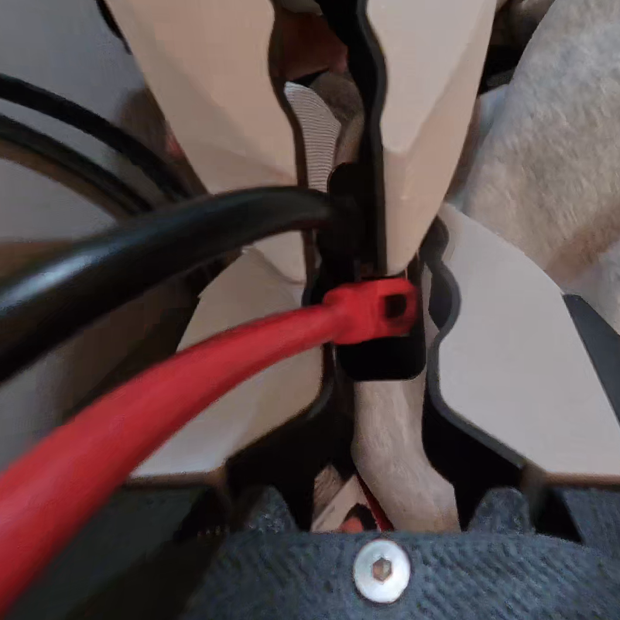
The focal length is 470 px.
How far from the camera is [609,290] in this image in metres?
0.207

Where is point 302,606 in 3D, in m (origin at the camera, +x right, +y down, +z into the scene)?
(0.001, 0.029, 0.053)

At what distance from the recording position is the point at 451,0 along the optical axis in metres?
0.074

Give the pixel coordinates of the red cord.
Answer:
[168,387]

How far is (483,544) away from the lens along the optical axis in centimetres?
5.3

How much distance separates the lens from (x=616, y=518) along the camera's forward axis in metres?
0.056

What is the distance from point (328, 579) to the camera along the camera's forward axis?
0.054 metres

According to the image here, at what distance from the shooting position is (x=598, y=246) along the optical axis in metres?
0.221

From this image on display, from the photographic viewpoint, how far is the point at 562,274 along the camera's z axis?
0.233 meters

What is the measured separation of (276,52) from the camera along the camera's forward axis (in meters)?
0.076
